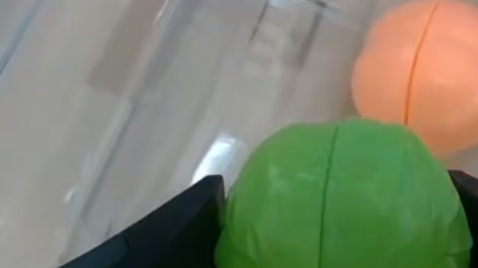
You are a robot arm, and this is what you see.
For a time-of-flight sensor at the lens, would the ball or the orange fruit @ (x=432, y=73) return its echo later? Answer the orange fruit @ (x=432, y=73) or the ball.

The orange fruit.

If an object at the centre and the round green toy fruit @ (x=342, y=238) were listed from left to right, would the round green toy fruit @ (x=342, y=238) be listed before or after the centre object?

After.

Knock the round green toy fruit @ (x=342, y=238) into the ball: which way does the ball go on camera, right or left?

Left.

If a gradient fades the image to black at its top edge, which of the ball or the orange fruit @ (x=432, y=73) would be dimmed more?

The orange fruit.

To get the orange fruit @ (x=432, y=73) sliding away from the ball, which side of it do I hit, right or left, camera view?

Left.

